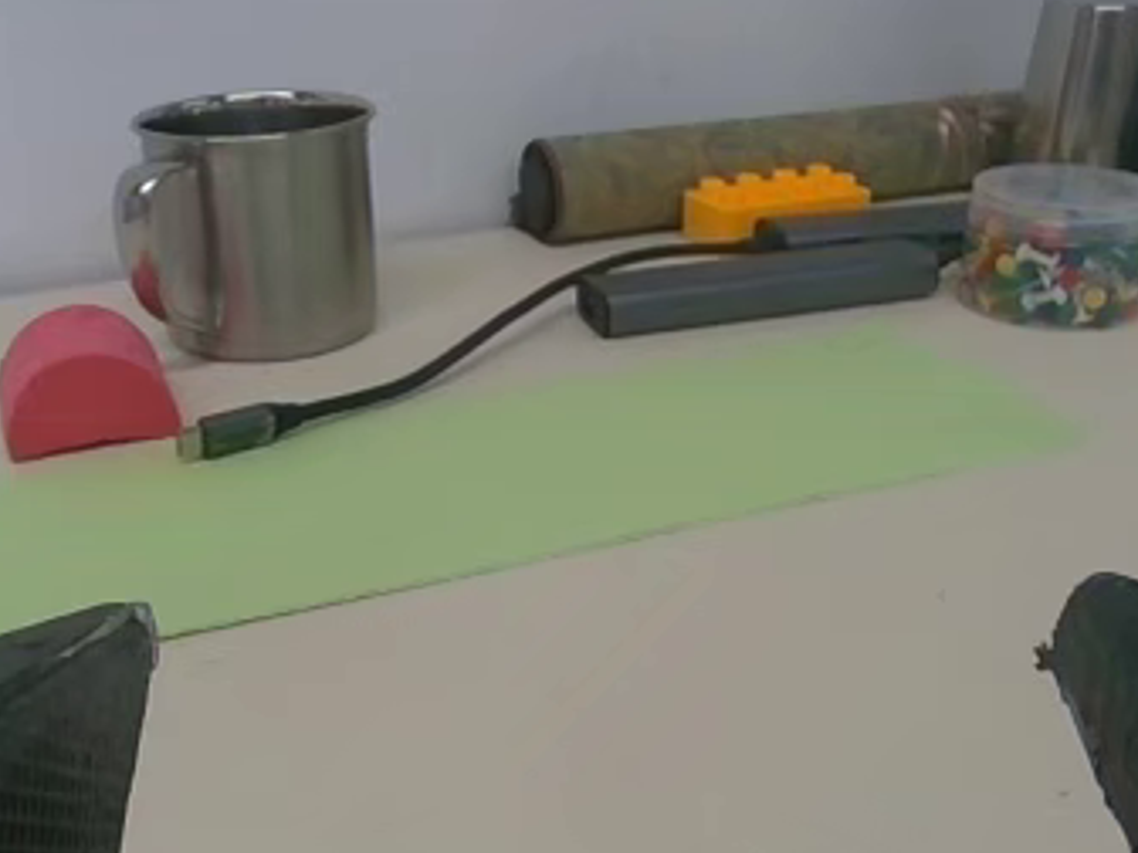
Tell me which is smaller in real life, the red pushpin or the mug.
red pushpin
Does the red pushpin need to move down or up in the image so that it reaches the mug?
up
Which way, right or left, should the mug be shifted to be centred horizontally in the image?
right
